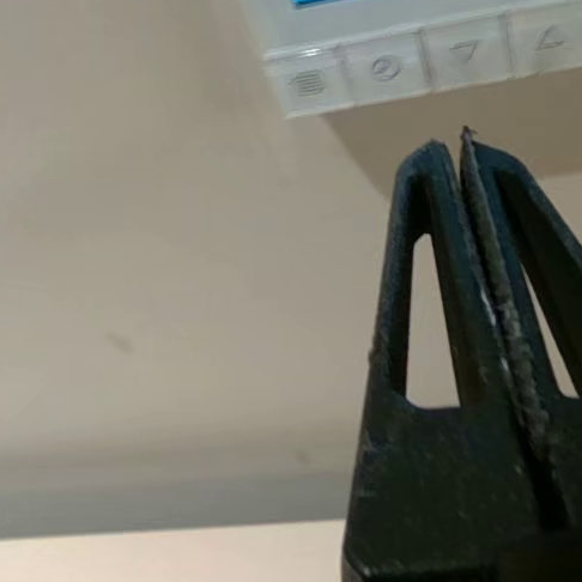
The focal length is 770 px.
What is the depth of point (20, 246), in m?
0.22
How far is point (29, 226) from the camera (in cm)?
21.1
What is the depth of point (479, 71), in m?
0.15
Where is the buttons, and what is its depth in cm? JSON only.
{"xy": [467, 52], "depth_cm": 14.7}
